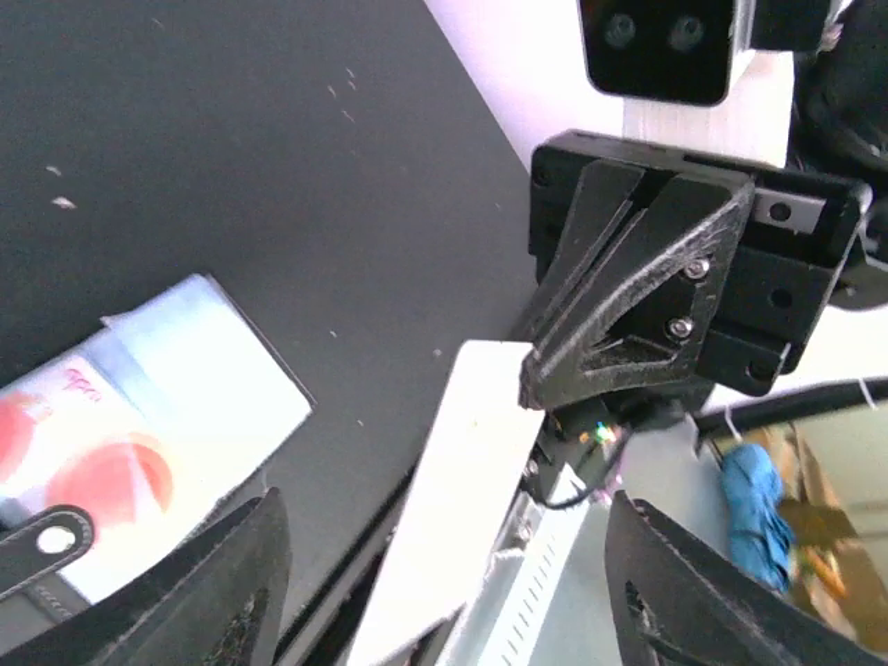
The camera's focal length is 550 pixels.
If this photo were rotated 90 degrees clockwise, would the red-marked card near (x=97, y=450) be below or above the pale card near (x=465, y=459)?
Above.

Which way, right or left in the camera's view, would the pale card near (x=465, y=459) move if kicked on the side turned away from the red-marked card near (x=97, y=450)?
Left.

